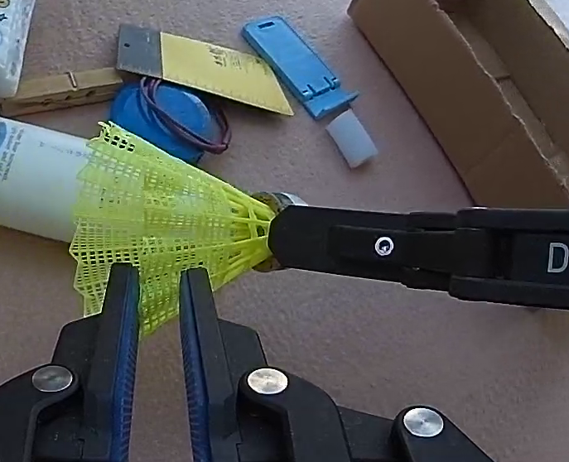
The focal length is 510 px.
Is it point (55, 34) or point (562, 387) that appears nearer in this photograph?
point (55, 34)

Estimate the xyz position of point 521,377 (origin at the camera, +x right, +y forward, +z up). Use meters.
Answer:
(0.147, 0.278, -0.091)

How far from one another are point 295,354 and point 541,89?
0.337 m

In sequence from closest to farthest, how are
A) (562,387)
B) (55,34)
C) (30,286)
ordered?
1. (30,286)
2. (55,34)
3. (562,387)

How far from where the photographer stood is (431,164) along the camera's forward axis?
0.319 meters

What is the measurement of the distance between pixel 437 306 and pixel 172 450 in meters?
0.158

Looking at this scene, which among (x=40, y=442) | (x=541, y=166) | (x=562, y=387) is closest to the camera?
(x=40, y=442)

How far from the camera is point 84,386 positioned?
79mm

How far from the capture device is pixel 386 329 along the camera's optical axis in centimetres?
25.0

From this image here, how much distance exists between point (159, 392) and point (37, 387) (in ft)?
0.401

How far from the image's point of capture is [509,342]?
0.285 meters

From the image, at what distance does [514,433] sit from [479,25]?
1.141 feet

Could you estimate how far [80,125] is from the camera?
222 mm

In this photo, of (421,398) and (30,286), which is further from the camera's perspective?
(421,398)

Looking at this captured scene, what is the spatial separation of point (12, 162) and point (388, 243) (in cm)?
13.7

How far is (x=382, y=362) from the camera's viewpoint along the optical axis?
24.1 cm

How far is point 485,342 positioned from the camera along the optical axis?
0.276m

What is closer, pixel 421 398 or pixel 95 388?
pixel 95 388

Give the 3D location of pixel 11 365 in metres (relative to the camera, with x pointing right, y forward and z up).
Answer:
(-0.098, 0.167, -0.054)

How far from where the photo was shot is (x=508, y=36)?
413 millimetres

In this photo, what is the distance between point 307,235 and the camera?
15.2cm

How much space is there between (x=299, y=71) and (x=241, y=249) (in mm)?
178

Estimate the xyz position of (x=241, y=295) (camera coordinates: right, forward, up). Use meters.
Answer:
(-0.018, 0.223, -0.028)
